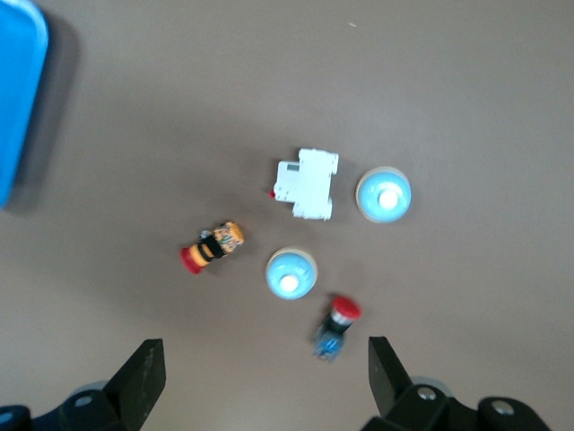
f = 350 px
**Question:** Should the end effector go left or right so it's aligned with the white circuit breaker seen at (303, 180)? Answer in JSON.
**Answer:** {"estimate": "right"}

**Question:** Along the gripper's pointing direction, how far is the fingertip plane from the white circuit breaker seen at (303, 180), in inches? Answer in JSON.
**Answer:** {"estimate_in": 9.4}

